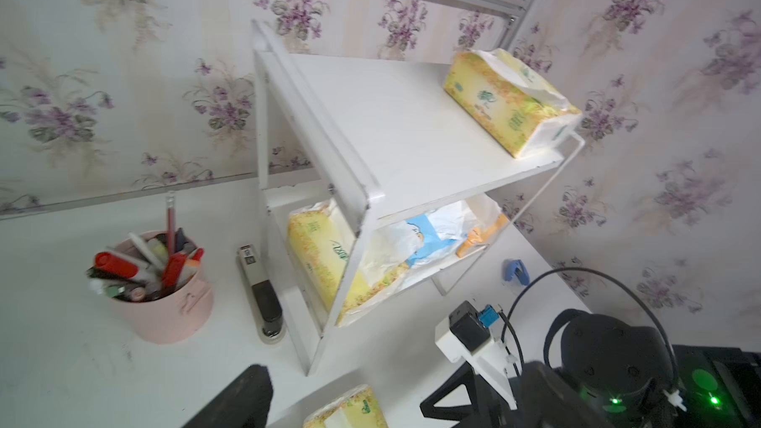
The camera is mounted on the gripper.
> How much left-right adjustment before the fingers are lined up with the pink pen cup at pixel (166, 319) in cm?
left by 27.6 cm
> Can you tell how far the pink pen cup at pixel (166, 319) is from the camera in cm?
33.6 cm
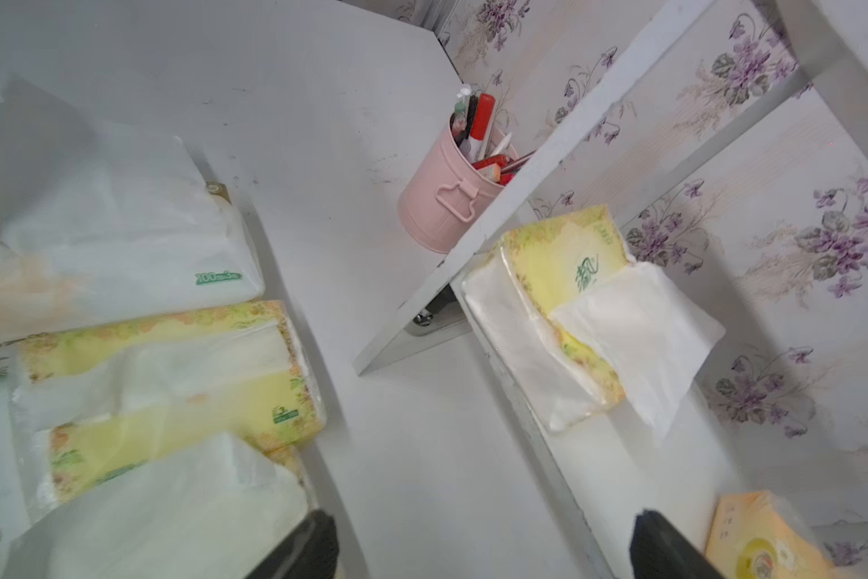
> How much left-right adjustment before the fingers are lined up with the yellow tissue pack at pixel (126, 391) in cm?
left by 18.6 cm
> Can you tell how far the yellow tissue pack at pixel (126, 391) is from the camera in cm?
19.8 cm
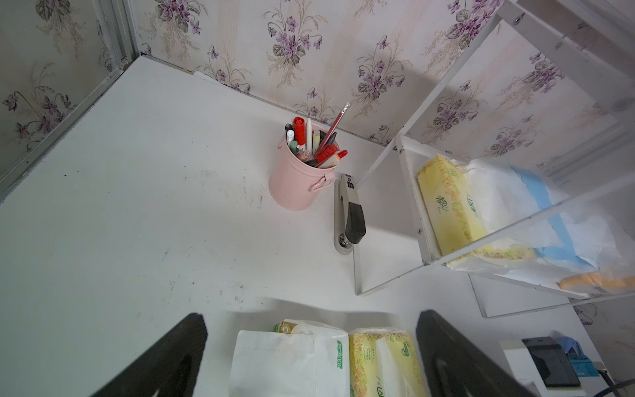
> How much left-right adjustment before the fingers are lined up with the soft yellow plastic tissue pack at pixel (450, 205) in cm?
right by 15.0 cm
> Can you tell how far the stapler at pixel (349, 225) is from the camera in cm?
37.1 cm
